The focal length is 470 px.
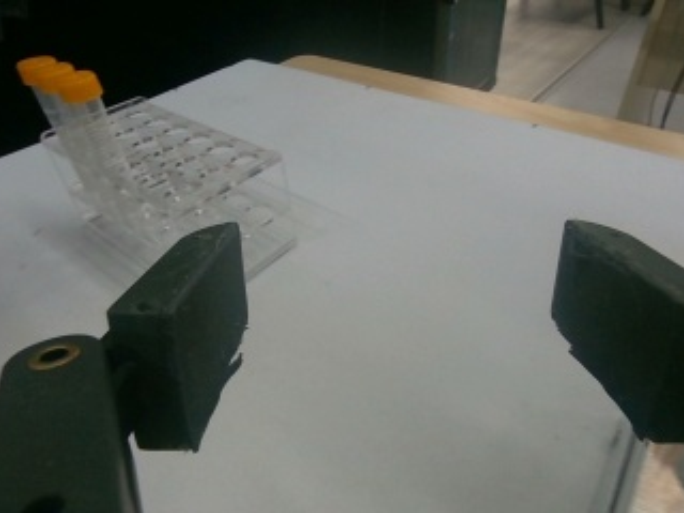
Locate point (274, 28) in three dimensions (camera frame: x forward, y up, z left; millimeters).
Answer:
(1236, 602, 176)

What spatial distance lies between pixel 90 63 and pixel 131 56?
96 millimetres

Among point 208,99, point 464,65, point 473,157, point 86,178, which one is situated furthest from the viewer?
point 464,65

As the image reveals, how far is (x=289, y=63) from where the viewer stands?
2.250 feet

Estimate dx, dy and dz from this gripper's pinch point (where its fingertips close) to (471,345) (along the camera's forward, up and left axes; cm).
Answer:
(14.3, -4.3, -5.7)

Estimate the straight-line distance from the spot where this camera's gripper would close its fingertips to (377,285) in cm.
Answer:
18.5

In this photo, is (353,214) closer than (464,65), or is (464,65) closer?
(353,214)

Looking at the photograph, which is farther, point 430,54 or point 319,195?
point 430,54

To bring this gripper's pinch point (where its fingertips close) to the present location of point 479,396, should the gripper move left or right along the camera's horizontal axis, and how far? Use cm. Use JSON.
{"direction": "right", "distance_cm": 5.4}

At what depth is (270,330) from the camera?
274 millimetres

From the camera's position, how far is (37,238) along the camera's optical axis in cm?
36.0

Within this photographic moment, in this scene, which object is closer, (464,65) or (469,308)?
(469,308)

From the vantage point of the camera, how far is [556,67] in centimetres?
246.4

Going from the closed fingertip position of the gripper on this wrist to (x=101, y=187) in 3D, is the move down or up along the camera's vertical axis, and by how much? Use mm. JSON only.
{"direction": "up", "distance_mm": 52}

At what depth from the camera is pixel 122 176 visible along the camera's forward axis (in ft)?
0.93

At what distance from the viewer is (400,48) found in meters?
1.49

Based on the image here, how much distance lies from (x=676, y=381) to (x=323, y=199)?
31.6 centimetres

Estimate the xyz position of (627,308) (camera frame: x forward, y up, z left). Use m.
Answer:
(0.079, -0.009, -0.051)

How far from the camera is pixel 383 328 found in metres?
0.27

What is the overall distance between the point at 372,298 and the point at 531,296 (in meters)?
0.10

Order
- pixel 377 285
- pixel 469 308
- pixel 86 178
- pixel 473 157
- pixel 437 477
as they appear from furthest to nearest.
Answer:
pixel 473 157
pixel 86 178
pixel 377 285
pixel 469 308
pixel 437 477

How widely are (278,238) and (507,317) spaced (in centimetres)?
16.1

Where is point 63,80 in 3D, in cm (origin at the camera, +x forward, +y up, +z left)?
(26.7, 9.9, 15.5)

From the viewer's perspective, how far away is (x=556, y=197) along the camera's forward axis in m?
0.35

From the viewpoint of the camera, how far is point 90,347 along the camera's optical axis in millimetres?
70

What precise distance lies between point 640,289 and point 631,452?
0.540ft

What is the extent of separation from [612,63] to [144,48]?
2.52m
